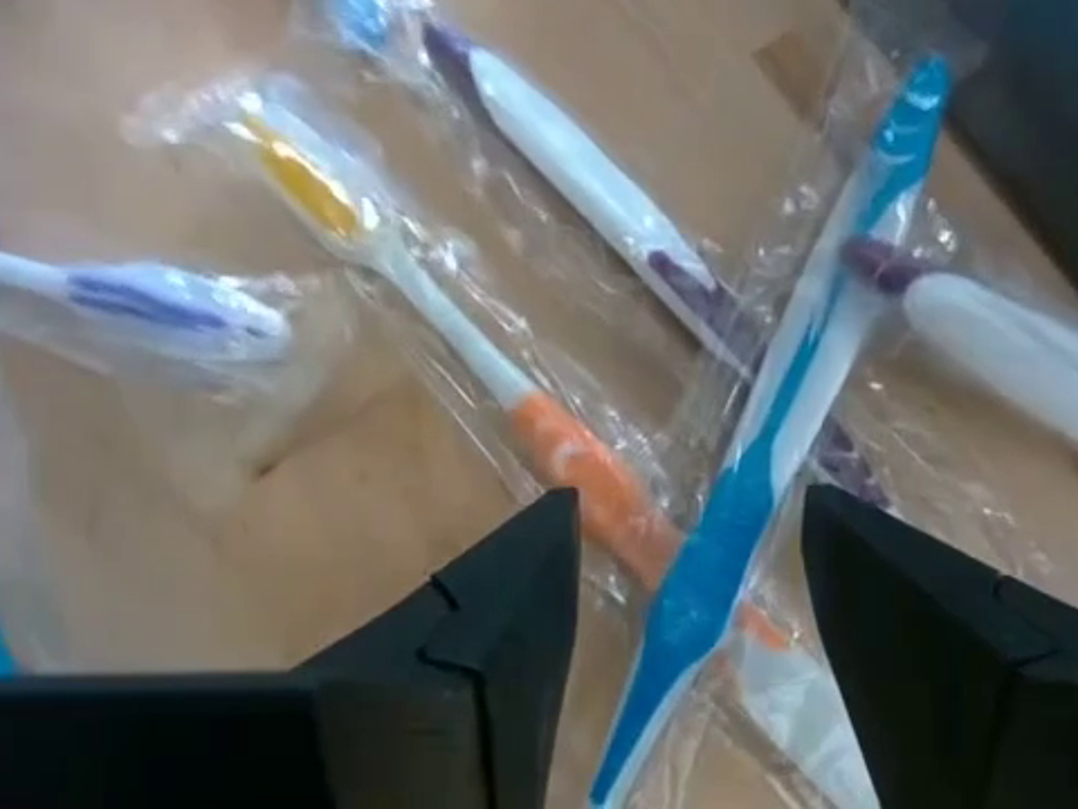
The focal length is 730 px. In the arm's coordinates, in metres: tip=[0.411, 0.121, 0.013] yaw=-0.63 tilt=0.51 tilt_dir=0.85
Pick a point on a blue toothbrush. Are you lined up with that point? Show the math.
Blue toothbrush: at (784, 421)
Going straight down, the gripper lands at: (704, 521)
Gap right in the image: about 0.013 m
Gap up in the image: about 0.016 m
Image right, in the arm's axes = (cos(yaw), sin(yaw)) = (cos(-0.63), sin(-0.63)) = (0.808, -0.589)
Image up, in the arm's axes = (-sin(yaw), cos(yaw)) = (0.589, 0.808)
Move = gap right * image right + gap up * image up = 0.013 * (0.808, -0.589) + 0.016 * (0.589, 0.808) = (0.020, 0.005) m
Target = tip + move = (0.411, 0.121) + (0.020, 0.005) = (0.431, 0.126) m
Distance to move = sqrt(0.020^2 + 0.005^2) = 0.021 m
Lined up (within 0.02 m)? 0.021 >= 0.02, so no
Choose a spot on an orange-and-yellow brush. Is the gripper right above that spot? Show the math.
Orange-and-yellow brush: at (445, 329)
Going straight down, the gripper lands at: (704, 521)
Gap right in the image: about -0.044 m
Gap up in the image: about 0.033 m
Image right, in the arm's axes = (cos(yaw), sin(yaw)) = (cos(-0.63), sin(-0.63)) = (0.808, -0.589)
Image up, in the arm's axes = (-sin(yaw), cos(yaw)) = (0.589, 0.808)
Move = gap right * image right + gap up * image up = -0.044 * (0.808, -0.589) + 0.033 * (0.589, 0.808) = (-0.016, 0.053) m
Target = tip + move = (0.411, 0.121) + (-0.016, 0.053) = (0.395, 0.174) m
Distance to move = sqrt((-0.016)^2 + 0.053^2) = 0.055 m
Lined up (within 0.02 m)? 0.055 >= 0.02, so no
